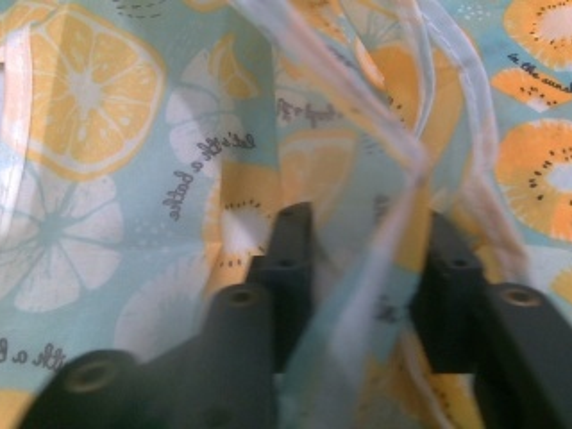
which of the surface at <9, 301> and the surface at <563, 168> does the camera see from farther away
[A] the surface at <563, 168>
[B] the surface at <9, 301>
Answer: A
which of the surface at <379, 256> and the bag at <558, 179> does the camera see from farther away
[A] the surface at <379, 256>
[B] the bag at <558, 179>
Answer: B
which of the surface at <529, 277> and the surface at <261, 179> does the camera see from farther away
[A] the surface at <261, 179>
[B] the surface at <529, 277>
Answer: A
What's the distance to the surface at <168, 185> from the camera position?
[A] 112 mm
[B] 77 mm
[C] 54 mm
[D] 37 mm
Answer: A
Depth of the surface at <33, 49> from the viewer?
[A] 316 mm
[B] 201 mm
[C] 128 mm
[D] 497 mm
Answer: C
